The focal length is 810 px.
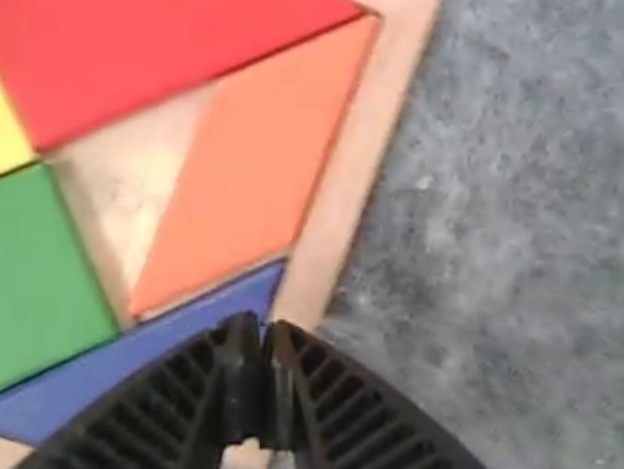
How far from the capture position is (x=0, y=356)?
151 mm

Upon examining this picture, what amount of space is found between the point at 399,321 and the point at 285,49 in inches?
2.40

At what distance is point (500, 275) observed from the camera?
17.4 centimetres

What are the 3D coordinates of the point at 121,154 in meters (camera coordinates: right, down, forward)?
(-0.037, -0.016, 0.159)

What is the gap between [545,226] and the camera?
17.5 centimetres

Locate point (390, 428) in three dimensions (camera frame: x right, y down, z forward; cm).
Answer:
(1.0, 2.4, 10.3)

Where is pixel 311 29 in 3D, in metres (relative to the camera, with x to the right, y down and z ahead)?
(0.000, -0.040, 0.159)

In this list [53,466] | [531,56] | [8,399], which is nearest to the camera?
[53,466]

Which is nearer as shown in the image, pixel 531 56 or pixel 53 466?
pixel 53 466

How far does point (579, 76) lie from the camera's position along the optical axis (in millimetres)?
176

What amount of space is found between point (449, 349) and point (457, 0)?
0.243 ft

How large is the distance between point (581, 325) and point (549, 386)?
0.049ft

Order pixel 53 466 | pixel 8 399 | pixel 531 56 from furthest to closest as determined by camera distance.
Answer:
pixel 531 56
pixel 8 399
pixel 53 466

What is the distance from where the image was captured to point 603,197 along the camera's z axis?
0.18 metres

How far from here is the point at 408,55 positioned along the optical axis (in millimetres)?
162

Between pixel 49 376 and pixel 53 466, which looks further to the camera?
pixel 49 376

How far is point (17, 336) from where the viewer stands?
152 millimetres

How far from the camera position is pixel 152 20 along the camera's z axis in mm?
154

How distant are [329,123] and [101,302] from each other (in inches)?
2.19

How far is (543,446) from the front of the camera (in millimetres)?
177

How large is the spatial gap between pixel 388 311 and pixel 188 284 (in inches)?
1.67

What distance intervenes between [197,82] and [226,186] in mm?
21

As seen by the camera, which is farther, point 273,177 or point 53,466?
point 273,177
